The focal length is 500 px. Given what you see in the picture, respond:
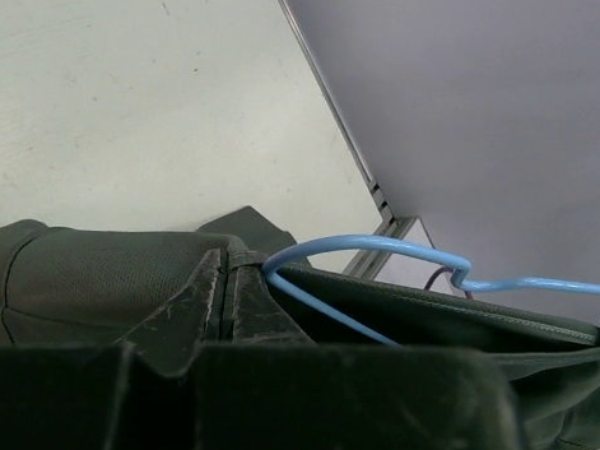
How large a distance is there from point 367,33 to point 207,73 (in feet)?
0.869

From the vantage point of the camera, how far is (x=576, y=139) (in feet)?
2.079

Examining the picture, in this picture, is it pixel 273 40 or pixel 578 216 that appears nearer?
pixel 273 40

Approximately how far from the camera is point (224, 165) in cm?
52.8

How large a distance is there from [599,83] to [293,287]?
579 mm

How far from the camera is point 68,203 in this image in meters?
0.392

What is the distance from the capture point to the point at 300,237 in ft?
1.963

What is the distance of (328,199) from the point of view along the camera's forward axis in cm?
65.2

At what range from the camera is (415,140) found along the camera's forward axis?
0.735 meters

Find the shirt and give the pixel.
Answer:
(83,284)

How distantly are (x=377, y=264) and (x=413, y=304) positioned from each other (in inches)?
21.21

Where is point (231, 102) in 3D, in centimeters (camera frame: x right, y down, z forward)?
(-7.7, -13.6, 54.8)

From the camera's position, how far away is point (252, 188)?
1.814 ft

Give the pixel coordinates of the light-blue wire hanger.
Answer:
(389, 242)

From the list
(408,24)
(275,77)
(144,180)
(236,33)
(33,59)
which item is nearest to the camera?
(33,59)

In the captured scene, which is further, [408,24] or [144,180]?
[408,24]

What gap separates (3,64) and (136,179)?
142mm

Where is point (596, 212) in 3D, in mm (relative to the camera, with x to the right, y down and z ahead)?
(375, -17, 670)

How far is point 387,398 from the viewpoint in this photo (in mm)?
34
